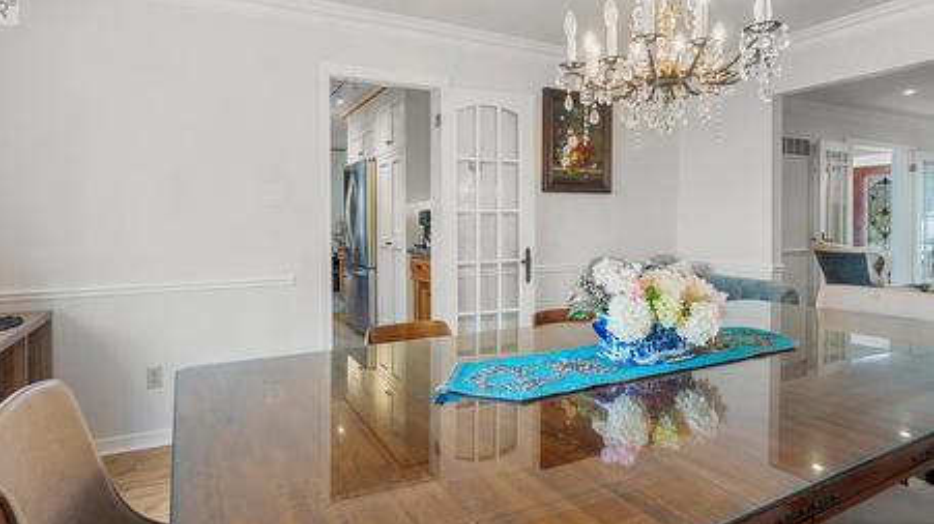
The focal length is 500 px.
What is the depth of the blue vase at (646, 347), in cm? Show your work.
Opposite edges: (594, 333), (692, 351)
Physical size ≈ 28.9 cm
Size in the image = √((692 − 594)² + (351 − 333)²) = 100 px
Distance from the camera = focal length × physical size ÷ size in the image = 500 × 28.9 ÷ 100 = 144.5 cm
